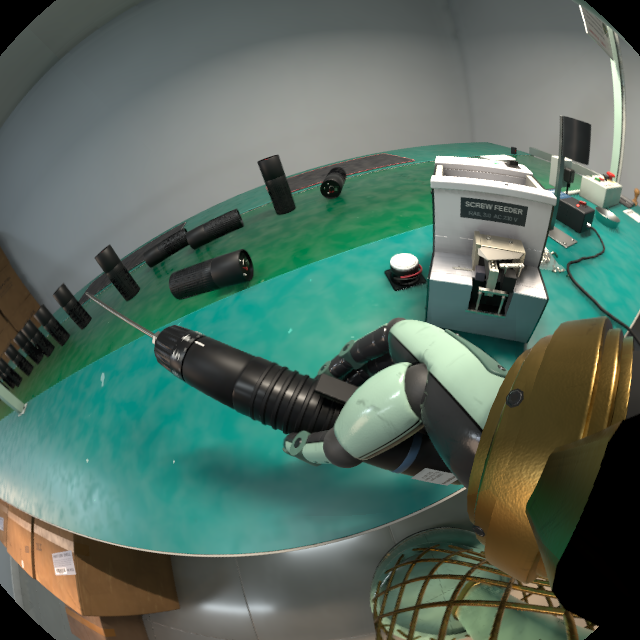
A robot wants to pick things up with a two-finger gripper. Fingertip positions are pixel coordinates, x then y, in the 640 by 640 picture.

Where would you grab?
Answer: [[384, 278], [421, 267]]

